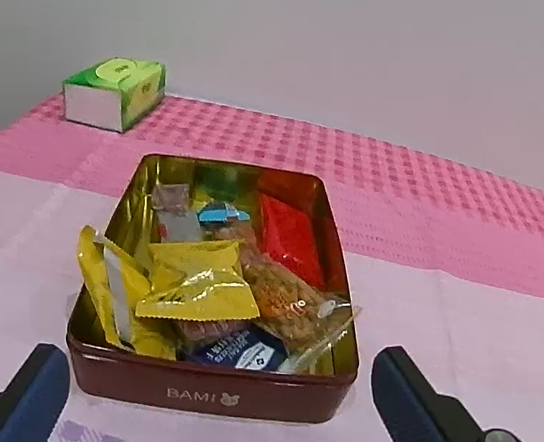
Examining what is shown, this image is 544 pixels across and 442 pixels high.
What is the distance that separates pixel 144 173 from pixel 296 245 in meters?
0.157

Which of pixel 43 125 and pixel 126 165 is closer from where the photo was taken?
pixel 126 165

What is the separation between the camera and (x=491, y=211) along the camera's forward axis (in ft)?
1.809

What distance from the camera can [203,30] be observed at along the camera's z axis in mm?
621

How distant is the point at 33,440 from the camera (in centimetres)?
7.8

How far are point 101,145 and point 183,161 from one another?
0.523ft

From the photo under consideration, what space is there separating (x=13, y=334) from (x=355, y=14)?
0.568 metres

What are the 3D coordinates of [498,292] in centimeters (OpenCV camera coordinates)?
(23.7, 7.2, 41.6)

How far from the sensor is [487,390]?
0.311 m

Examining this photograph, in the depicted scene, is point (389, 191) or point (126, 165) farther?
point (389, 191)

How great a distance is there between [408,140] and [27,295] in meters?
0.569

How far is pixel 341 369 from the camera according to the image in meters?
0.266

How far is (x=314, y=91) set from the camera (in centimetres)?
64.9

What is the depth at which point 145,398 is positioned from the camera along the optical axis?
24.8 cm

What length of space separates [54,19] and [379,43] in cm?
53.2

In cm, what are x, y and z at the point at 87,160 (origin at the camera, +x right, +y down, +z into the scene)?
(-21.2, -7.1, 47.8)

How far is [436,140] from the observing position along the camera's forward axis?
65.3 cm

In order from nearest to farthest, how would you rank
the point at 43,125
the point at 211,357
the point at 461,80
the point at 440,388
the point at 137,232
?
1. the point at 211,357
2. the point at 440,388
3. the point at 137,232
4. the point at 43,125
5. the point at 461,80

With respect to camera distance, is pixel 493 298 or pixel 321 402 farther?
pixel 493 298

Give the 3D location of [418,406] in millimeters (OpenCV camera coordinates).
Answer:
(32, 39, 85)

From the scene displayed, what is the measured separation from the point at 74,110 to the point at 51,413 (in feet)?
1.748

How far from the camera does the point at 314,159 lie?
22.55 inches

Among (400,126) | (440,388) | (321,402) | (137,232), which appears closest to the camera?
(321,402)
